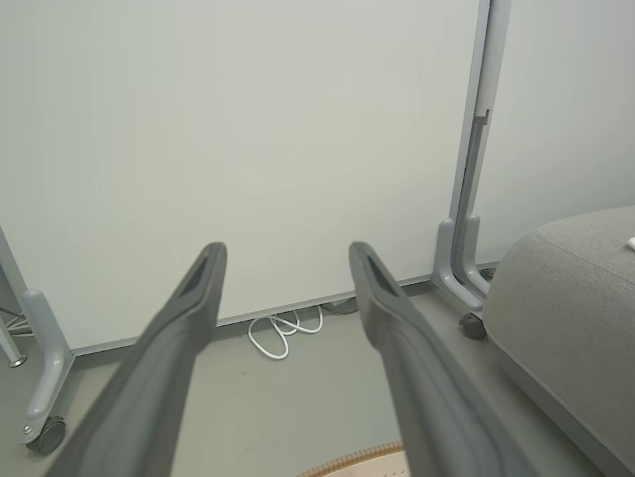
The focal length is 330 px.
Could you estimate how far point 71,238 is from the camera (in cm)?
59.9

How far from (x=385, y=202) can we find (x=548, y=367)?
43.6cm

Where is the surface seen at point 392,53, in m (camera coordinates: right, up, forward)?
(0.150, 0.369, 0.639)

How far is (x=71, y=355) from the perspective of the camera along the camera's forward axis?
69.7 cm

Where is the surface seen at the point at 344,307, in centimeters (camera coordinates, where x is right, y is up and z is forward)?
(7.5, -19.3, 92.8)

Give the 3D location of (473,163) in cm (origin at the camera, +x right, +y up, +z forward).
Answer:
(38.7, 18.7, 81.7)

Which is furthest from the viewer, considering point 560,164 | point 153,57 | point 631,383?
point 560,164

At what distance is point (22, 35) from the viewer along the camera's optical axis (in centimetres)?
45.0

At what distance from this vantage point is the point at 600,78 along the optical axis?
81.7 cm

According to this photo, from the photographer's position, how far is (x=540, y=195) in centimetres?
93.0

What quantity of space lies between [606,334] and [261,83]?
2.162 feet

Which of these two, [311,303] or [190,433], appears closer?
[190,433]

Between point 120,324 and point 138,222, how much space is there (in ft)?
0.837

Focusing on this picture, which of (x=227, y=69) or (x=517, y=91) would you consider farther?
(x=517, y=91)

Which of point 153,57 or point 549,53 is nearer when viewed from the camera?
point 153,57

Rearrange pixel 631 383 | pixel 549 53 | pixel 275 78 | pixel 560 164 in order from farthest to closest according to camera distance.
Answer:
pixel 560 164 → pixel 549 53 → pixel 275 78 → pixel 631 383

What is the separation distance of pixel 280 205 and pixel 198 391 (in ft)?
1.448

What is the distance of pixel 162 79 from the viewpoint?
53.6 centimetres

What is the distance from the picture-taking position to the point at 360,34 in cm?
60.4

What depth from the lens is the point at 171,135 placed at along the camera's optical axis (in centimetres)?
57.9

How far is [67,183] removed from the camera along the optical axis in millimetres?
558

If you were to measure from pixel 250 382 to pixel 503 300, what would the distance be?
54.1 cm

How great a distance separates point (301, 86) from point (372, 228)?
1.212 ft
